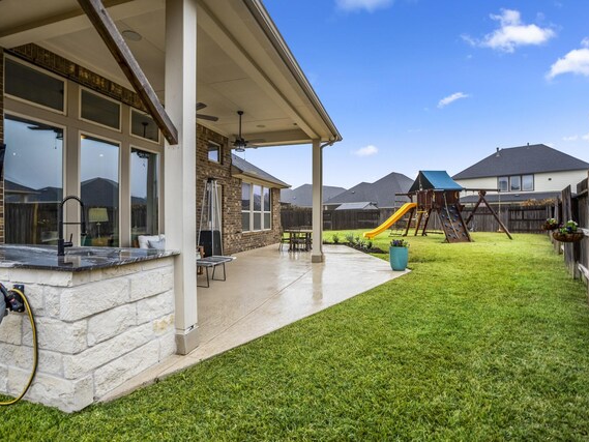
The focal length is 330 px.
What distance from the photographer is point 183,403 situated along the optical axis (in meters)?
2.07

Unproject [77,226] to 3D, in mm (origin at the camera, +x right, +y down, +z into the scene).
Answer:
(-3195, 76, 4863)

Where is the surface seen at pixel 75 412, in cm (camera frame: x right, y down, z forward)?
(-130, 114, 196)

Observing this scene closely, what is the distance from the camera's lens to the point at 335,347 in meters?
2.92

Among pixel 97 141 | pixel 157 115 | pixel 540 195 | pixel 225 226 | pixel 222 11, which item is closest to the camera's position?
pixel 157 115

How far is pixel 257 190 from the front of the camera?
1170 cm

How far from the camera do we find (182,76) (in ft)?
8.96

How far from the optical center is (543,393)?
2.13 meters

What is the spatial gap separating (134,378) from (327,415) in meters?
1.40

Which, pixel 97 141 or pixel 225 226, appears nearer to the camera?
pixel 97 141

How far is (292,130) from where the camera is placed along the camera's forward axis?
28.4 feet

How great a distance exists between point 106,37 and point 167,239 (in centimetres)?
154

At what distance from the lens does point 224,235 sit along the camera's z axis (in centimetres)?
935

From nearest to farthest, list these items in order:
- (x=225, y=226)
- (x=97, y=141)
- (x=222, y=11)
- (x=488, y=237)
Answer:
(x=222, y=11)
(x=97, y=141)
(x=225, y=226)
(x=488, y=237)

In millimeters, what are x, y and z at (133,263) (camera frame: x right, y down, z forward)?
(-1133, 298, 2320)

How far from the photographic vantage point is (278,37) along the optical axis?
381 cm

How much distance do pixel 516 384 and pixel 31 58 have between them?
237 inches

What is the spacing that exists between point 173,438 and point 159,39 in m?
4.31

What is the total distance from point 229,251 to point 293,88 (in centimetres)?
573

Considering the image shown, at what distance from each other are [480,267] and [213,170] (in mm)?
6762

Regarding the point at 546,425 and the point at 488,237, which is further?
the point at 488,237

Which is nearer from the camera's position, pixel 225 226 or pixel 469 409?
pixel 469 409

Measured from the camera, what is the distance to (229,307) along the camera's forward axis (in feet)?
13.7
